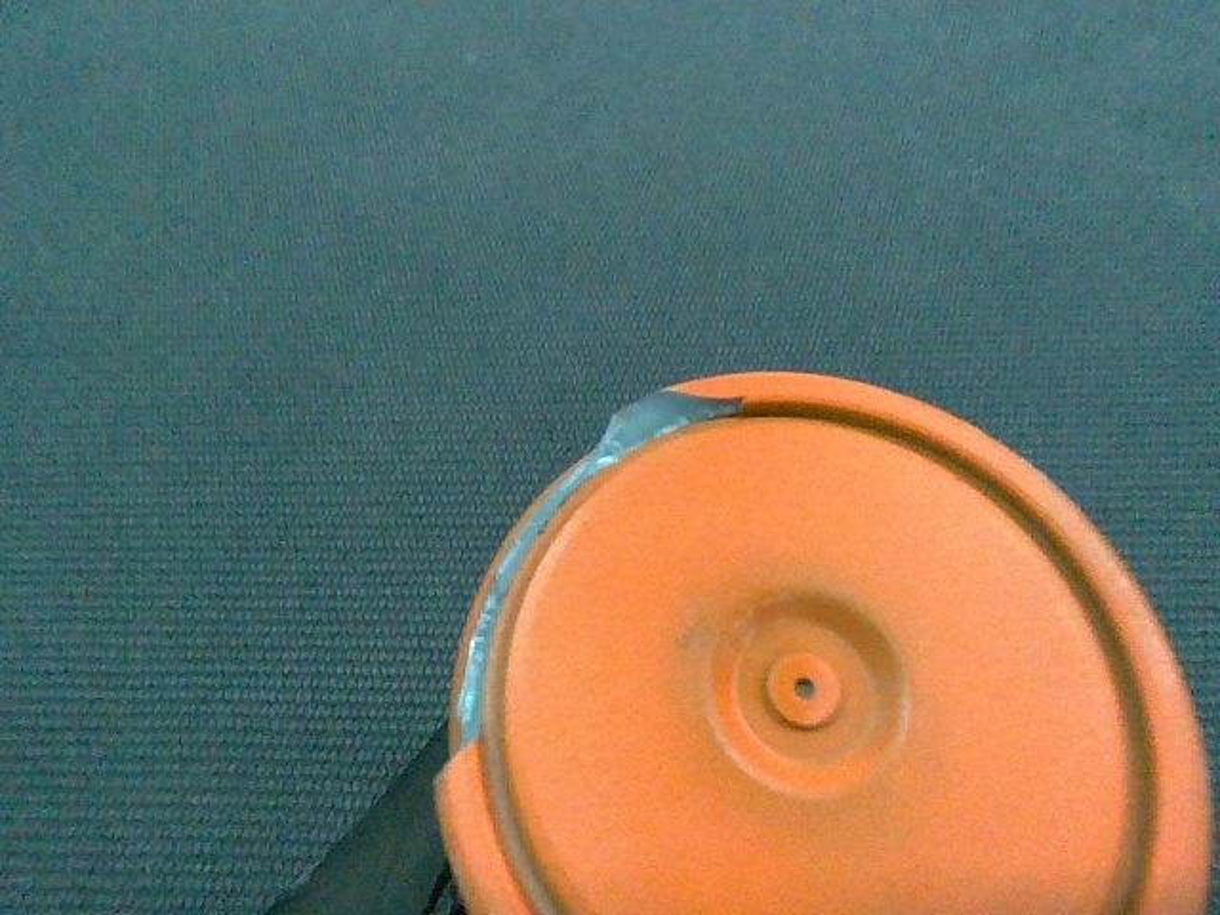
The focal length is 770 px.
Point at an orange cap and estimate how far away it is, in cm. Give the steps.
Position in the image: (822, 670)
Edge pixels: (464, 644), (1167, 644)
Span in the image = 1167 - 464 = 703 px
Actual span: about 5.7 cm
Depth = focal length * actual span / span in the image = 770 * 5.7 / 703 = 6.2 cm
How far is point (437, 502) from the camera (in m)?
0.151
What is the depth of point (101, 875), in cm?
12.0
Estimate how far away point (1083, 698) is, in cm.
6.0
